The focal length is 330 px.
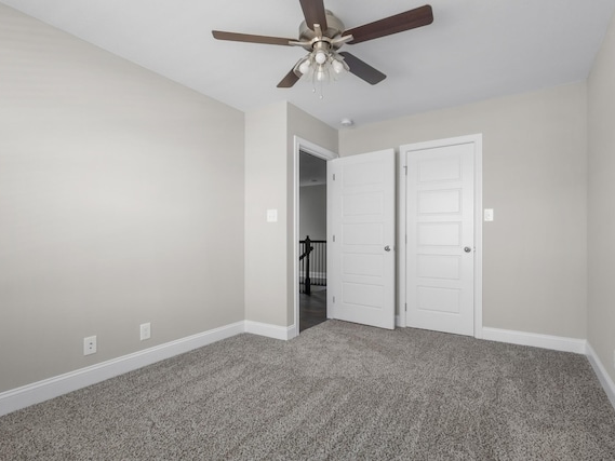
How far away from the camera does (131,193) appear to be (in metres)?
2.63

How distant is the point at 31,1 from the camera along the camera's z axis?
1.99 m

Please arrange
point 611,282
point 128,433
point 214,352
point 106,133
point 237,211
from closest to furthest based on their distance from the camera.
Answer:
point 128,433 < point 611,282 < point 106,133 < point 214,352 < point 237,211

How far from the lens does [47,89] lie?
217 cm

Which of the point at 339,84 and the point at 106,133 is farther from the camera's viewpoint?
the point at 339,84

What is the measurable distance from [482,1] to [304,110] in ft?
6.60

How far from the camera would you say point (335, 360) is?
2.77 meters

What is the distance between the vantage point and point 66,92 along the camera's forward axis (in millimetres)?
2267

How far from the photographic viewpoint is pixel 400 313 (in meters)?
3.79

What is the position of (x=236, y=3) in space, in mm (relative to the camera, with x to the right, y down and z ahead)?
(-428, -1364, 1975)

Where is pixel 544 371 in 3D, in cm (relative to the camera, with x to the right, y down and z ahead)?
(180, 108, 247)

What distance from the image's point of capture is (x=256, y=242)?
11.7 feet

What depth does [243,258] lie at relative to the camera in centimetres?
365

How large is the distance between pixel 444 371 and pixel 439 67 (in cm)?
243

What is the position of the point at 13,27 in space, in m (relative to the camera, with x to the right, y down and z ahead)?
(-1.81, -1.25, 2.05)

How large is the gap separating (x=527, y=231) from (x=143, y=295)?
11.6ft

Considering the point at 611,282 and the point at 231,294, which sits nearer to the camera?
the point at 611,282

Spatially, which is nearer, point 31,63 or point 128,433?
point 128,433

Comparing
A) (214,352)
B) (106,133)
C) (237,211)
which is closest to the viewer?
(106,133)

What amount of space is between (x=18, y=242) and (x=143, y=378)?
4.06ft

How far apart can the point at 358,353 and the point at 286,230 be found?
1.37 m

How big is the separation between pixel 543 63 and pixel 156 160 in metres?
3.27

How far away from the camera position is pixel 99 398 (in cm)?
215
